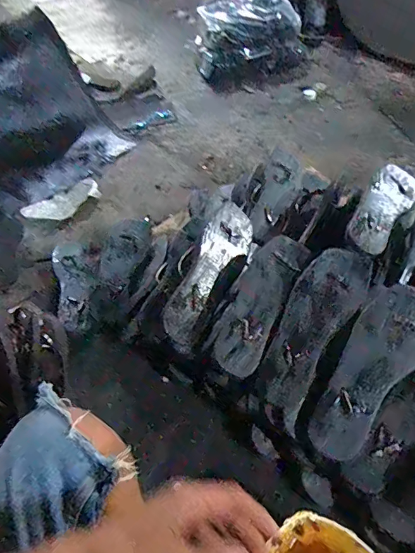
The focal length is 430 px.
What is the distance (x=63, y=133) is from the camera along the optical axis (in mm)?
1290

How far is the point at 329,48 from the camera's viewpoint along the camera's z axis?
1.613 meters

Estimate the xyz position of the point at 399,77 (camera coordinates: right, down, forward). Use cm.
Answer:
(68.5, -70.9, 153.0)

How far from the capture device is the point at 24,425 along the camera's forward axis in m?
0.445

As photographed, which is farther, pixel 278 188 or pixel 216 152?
pixel 216 152

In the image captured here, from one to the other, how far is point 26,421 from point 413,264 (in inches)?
23.81

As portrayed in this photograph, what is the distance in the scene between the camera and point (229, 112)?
1514mm

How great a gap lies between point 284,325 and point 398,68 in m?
1.392

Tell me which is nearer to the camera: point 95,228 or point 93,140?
point 95,228

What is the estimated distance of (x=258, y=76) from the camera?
65.25 inches

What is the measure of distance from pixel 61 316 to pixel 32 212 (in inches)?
16.97

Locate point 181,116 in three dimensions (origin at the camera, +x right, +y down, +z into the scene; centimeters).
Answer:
(-9.0, -56.2, 150.4)

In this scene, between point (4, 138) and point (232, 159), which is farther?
point (232, 159)

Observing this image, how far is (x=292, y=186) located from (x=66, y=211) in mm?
637

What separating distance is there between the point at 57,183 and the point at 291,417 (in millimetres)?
1009

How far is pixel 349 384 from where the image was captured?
573 mm

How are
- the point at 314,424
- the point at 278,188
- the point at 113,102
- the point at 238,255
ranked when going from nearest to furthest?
1. the point at 314,424
2. the point at 238,255
3. the point at 278,188
4. the point at 113,102

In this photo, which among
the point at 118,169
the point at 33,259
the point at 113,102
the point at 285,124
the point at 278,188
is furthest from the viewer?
the point at 113,102

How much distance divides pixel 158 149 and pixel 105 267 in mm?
595

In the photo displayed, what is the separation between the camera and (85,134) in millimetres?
1330

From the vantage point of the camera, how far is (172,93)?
5.300 feet

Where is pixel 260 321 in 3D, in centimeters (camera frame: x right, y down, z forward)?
(7.8, 6.6, 63.0)

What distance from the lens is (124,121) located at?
1504 millimetres
